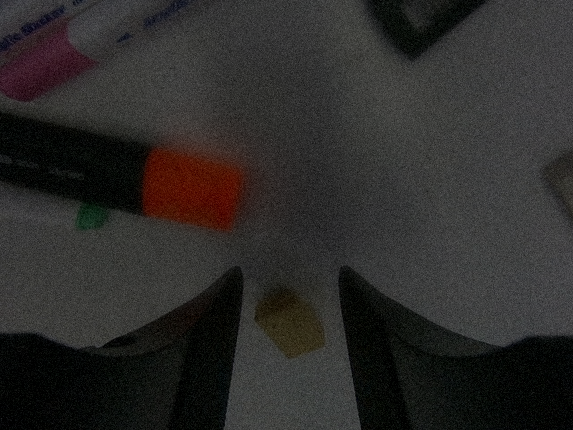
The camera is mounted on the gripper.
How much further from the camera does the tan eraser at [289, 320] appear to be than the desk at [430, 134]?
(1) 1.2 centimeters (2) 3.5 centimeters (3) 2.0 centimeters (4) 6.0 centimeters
(2)
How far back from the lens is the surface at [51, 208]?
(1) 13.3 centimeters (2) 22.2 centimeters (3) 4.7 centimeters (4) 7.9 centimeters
(1)
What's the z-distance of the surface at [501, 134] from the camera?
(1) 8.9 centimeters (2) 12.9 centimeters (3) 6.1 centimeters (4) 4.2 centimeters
(2)
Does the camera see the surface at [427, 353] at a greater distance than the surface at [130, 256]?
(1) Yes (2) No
(2)
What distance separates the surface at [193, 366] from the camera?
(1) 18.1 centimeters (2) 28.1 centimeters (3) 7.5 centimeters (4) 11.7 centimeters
(3)
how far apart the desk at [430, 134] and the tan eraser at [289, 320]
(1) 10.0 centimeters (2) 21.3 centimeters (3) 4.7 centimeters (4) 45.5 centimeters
(1)
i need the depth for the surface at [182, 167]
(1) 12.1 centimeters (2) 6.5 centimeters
(1)
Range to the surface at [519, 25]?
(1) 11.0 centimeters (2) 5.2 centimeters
(1)
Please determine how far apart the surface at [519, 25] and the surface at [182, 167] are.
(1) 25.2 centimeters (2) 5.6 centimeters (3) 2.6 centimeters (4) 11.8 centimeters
(4)
